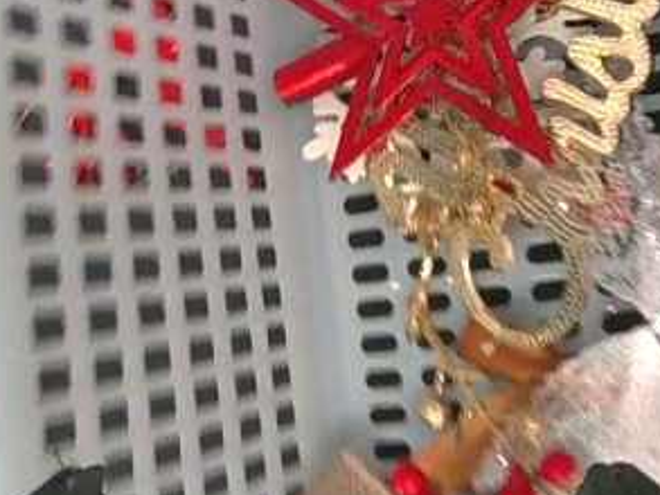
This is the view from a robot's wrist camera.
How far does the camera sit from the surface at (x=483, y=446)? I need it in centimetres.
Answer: ~22.0 cm.
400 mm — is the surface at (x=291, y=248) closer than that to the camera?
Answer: Yep.
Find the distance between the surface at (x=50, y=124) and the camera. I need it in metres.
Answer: ~0.179 m.
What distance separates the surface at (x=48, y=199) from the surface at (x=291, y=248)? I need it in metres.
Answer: ~0.077 m.
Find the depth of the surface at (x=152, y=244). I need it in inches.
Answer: ~7.8 in.
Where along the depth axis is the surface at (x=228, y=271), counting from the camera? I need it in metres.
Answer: ~0.219 m.
